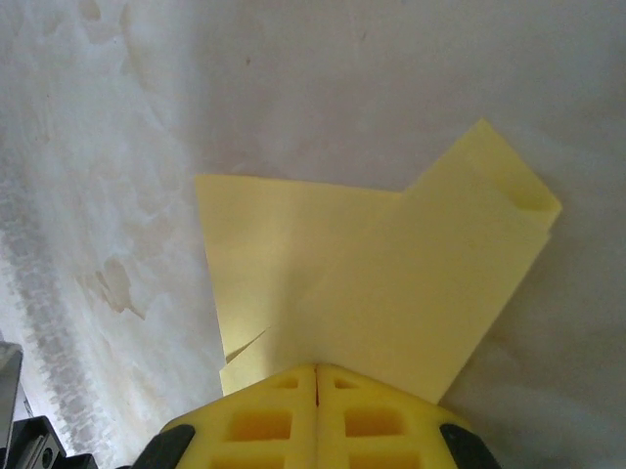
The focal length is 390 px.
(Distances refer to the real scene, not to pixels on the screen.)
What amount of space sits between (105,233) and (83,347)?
12.8cm

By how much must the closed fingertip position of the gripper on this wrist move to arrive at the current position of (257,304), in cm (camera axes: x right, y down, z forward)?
(-1.5, -1.8, 0.7)

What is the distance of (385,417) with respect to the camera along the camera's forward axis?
71 mm

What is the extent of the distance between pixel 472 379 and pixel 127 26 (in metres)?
0.121

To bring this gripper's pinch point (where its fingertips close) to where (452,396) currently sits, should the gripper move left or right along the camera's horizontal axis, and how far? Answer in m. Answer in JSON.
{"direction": "right", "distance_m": 0.025}

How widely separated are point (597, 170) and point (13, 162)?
0.285 metres

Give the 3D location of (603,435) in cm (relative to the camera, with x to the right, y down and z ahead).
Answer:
(4.2, 2.8, 5.5)

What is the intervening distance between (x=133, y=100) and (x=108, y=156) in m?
0.033

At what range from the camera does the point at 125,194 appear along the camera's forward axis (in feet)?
0.449

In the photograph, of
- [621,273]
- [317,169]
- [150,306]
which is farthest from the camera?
[150,306]

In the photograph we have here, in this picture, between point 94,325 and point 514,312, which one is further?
point 94,325

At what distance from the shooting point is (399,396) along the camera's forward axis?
7.3cm

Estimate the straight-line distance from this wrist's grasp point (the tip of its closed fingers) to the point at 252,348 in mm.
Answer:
23

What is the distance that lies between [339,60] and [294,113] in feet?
0.047

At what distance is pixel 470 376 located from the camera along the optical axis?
6.6cm

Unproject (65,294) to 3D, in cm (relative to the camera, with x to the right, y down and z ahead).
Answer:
(-15.5, 3.5, 23.7)

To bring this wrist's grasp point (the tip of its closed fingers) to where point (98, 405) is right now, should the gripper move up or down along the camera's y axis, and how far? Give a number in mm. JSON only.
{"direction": "down", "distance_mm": 82}

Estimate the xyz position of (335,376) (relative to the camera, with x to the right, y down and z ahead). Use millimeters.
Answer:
(5, 29, 82)

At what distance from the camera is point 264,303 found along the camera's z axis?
3.86 inches

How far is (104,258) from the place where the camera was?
6.76 inches

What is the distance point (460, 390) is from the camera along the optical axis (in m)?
0.068

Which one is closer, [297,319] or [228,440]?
[228,440]

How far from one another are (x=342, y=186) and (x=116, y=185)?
0.103 meters

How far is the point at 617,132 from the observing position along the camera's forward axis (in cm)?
4.4

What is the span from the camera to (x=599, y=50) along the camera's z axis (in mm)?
43

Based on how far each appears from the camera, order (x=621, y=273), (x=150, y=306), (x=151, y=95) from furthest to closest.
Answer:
1. (x=150, y=306)
2. (x=151, y=95)
3. (x=621, y=273)

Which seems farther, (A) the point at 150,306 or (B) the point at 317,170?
(A) the point at 150,306
